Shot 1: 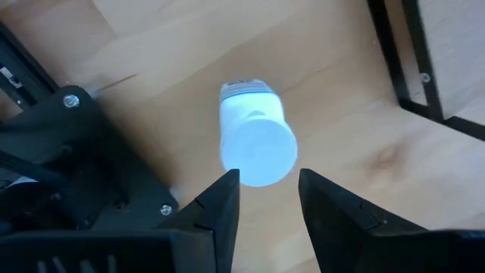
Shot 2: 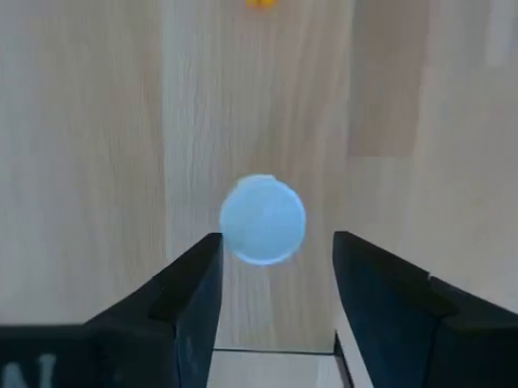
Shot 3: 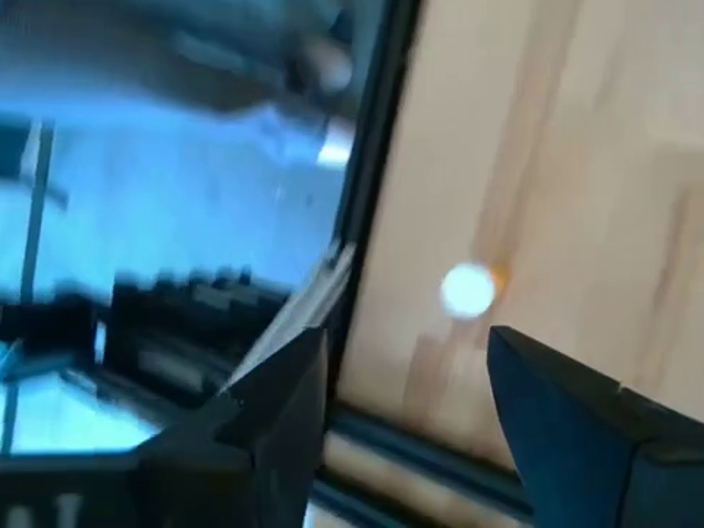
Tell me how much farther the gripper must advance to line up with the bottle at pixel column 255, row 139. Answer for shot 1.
0.015 metres
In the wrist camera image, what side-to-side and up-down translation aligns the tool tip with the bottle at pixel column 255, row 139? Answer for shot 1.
Left by 0.005 metres, up by 0.014 metres
